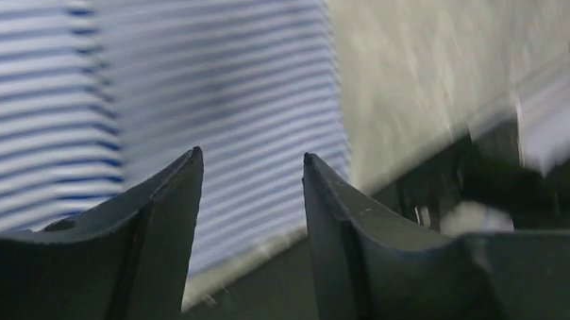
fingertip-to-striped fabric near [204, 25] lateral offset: 3.5 cm left
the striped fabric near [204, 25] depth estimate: 23.2 cm
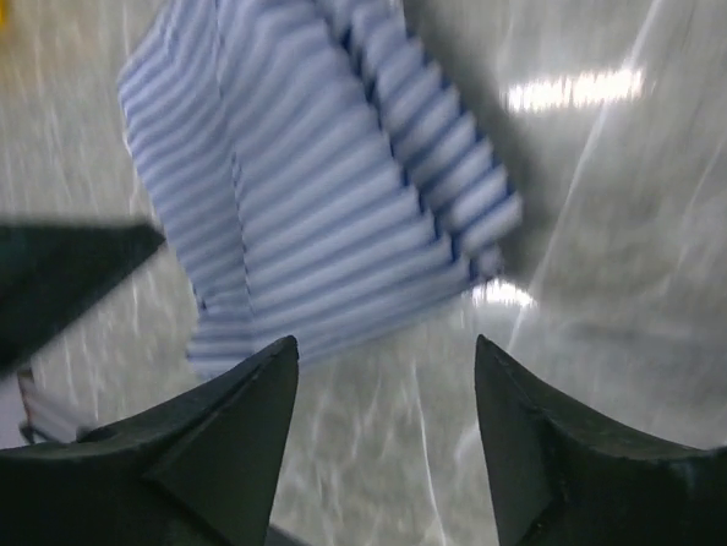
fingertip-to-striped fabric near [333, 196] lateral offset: 1.9 cm left
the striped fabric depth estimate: 16.8 cm
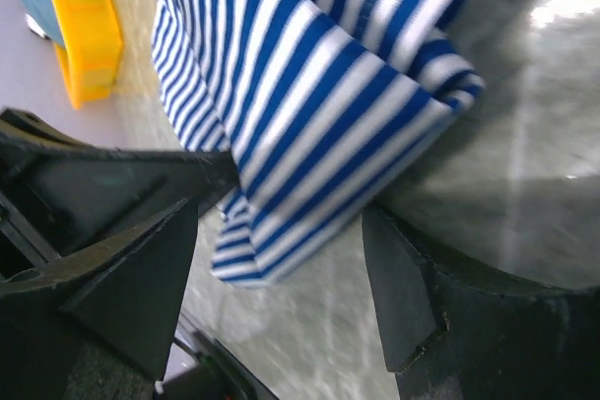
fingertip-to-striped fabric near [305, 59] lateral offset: 0.9 cm right
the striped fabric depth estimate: 10.6 cm
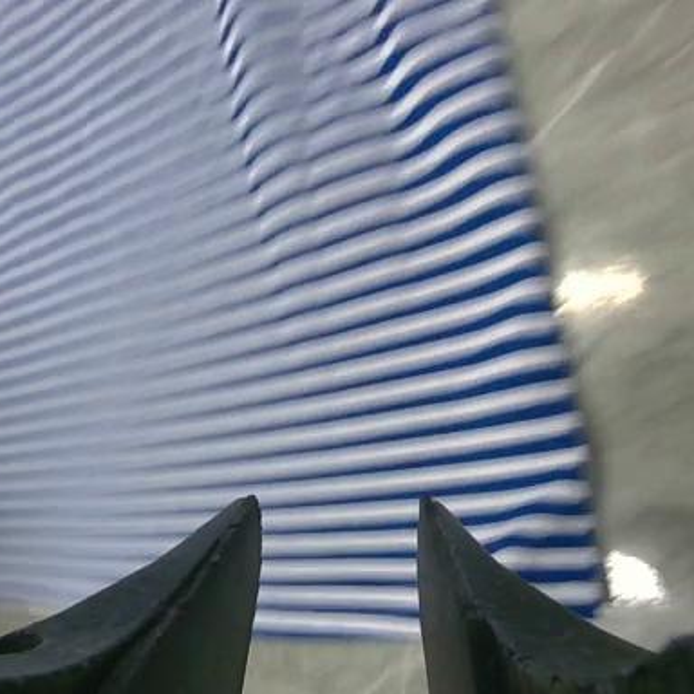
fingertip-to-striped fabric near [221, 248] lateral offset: 4.9 cm left
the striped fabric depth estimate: 26.9 cm
